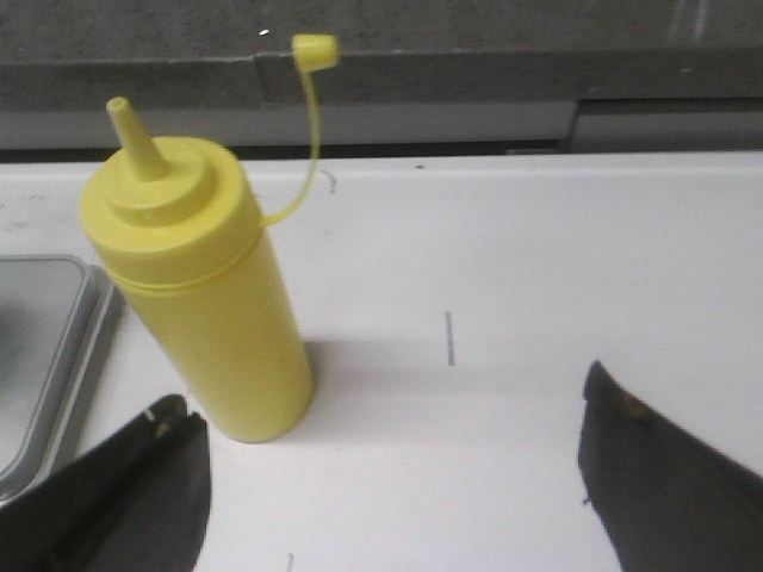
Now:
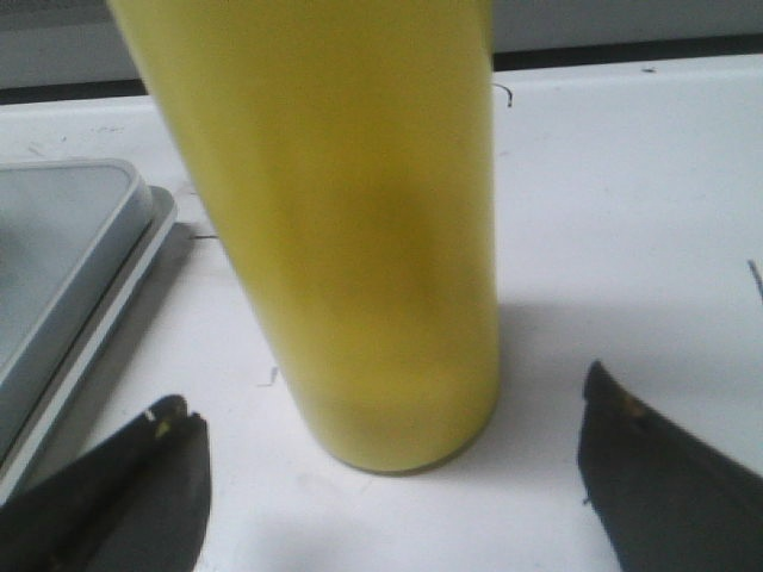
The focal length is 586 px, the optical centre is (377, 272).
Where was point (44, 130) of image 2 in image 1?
out of view
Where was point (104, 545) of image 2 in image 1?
on the gripper
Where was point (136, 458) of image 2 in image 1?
on the gripper
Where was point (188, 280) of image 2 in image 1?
[124, 329]
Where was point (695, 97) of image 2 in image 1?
[443, 191]
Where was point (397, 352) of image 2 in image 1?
[255, 393]
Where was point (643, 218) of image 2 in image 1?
[400, 282]
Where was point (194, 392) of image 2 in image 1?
[141, 405]
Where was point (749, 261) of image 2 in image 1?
[446, 312]
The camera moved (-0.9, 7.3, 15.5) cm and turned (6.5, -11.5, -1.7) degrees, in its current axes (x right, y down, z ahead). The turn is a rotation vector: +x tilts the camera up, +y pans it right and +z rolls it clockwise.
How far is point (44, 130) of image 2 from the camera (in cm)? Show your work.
In image 1: out of view, so can't triangulate
Depth by eye ~ 35.7 cm
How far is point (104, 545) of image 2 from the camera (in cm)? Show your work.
In image 1: it moves with the camera, so can't triangulate
Depth by eye ~ 8.0 cm
